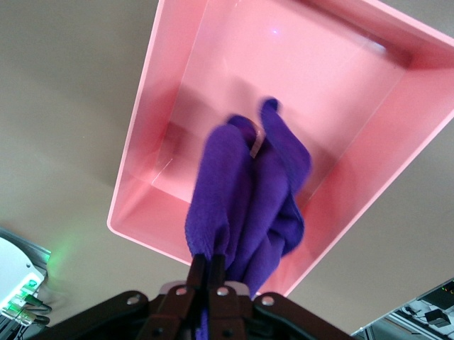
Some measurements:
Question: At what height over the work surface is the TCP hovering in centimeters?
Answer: 22.1 centimetres.

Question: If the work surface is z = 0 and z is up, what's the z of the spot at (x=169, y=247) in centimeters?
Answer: 9.2 centimetres.

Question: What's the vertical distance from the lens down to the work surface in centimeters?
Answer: 33.1 centimetres.

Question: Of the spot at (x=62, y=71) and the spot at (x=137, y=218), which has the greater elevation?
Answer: The spot at (x=137, y=218).

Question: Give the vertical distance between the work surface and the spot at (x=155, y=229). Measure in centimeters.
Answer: 7.5 centimetres.

